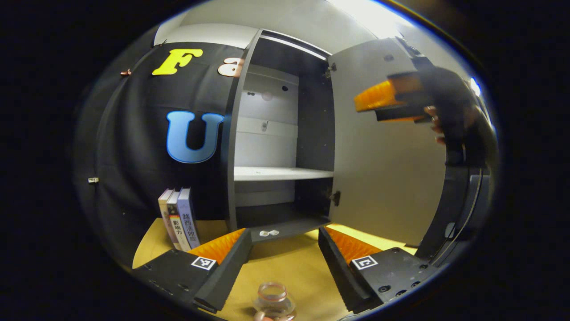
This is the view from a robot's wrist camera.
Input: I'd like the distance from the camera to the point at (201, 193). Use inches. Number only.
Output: 24.9
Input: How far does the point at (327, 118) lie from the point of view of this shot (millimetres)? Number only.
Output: 535
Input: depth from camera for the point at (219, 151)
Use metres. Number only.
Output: 0.686
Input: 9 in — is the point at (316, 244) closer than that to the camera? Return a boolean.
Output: False
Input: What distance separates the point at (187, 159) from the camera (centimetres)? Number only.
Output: 59.1
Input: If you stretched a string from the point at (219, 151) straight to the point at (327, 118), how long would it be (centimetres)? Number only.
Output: 55.2
